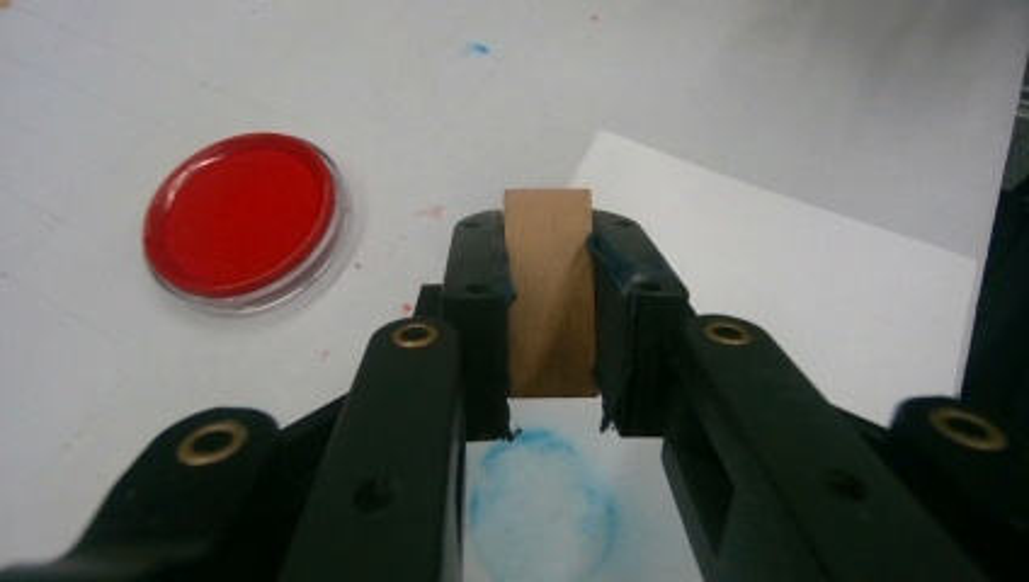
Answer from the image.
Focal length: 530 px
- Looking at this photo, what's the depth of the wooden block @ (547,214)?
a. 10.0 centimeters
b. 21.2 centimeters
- a
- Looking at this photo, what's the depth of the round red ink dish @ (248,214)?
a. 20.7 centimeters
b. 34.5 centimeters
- a
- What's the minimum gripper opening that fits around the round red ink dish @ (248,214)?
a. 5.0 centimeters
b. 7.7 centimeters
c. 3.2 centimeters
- b
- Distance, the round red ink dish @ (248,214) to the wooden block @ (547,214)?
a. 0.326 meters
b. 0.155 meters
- b
